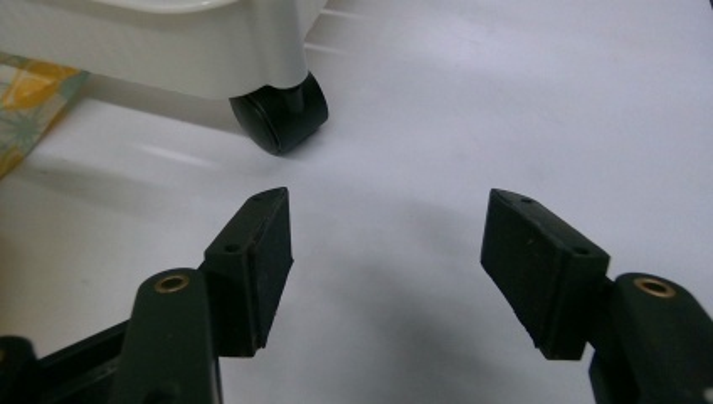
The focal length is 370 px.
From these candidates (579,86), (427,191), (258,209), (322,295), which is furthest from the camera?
(579,86)

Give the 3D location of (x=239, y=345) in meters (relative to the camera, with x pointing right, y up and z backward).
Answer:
(-0.023, -0.029, -0.073)

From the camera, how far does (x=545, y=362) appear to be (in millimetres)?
118

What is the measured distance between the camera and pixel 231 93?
0.127 metres

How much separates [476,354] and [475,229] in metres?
0.046

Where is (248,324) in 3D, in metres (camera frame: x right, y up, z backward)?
(-0.021, -0.024, -0.071)

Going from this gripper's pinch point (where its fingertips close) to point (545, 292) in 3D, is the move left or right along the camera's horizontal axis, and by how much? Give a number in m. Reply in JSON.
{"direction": "right", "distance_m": 0.030}

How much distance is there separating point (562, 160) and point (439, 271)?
0.077 meters

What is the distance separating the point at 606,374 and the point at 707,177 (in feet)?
0.463

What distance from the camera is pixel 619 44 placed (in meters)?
0.196

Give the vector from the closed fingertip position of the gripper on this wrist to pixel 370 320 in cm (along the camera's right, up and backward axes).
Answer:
(-0.4, -3.4, -1.4)

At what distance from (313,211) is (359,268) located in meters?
0.030

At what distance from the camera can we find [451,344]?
12.2 cm

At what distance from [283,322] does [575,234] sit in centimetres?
9.4

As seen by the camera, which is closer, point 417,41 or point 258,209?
point 258,209

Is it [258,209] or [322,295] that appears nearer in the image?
[258,209]

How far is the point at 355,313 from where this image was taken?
0.418 ft

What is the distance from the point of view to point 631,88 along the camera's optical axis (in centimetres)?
18.0

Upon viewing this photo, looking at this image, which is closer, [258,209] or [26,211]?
[258,209]

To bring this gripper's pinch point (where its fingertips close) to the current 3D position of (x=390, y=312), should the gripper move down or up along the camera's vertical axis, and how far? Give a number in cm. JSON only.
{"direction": "down", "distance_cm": 3.2}

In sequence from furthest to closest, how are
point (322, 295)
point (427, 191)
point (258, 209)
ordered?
point (427, 191) → point (322, 295) → point (258, 209)

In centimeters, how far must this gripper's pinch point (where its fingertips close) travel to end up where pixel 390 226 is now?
3.2

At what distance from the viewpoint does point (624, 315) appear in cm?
6.2

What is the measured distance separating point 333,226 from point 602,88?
151mm

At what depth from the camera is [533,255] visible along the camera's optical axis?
0.079m

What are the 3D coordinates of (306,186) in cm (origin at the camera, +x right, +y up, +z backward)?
(-2.1, 0.7, -15.4)

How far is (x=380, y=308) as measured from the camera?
12.8 centimetres
